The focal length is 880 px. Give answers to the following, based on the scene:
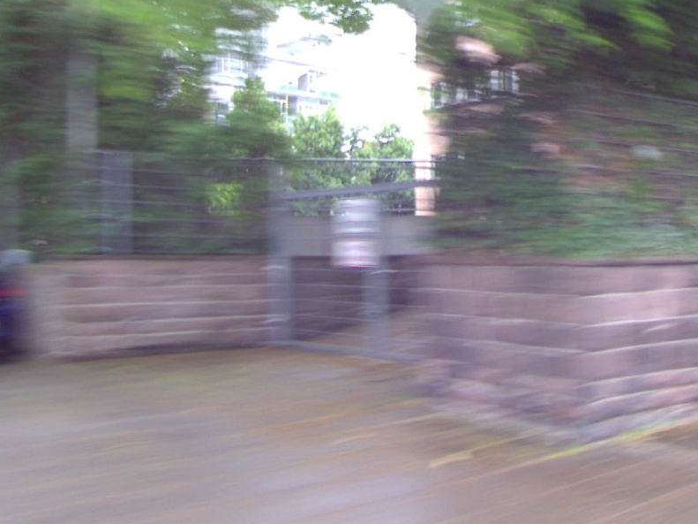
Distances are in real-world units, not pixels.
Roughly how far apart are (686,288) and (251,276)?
251 inches

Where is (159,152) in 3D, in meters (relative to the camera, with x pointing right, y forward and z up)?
(-2.58, 12.07, 1.44)

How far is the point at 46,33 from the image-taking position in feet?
39.3

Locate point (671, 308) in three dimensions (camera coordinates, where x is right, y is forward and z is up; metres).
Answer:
(2.67, 7.12, -0.37)

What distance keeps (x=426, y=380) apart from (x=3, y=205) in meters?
8.24

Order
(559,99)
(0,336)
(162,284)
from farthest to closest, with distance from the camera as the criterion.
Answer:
(162,284)
(0,336)
(559,99)

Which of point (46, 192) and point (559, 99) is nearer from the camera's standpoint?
point (559, 99)

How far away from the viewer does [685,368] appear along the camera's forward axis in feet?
23.7

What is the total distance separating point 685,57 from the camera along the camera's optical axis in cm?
796

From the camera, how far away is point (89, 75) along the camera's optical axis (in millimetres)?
11243

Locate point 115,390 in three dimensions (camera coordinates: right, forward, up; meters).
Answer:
(-2.33, 8.92, -1.23)

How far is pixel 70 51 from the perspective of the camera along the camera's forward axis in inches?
447

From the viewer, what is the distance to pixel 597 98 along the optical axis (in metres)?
6.65

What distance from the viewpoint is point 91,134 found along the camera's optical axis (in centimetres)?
1166

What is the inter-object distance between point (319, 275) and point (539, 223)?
6533 mm

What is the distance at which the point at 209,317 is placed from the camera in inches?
462

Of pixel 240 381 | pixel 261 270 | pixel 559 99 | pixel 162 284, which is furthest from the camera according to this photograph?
pixel 261 270

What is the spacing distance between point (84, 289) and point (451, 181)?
525 cm

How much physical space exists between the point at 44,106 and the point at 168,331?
11.5 ft

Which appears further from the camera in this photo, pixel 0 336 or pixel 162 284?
pixel 162 284

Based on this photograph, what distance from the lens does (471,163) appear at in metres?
7.54

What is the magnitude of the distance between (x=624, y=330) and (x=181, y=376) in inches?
197

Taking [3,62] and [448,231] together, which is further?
[3,62]
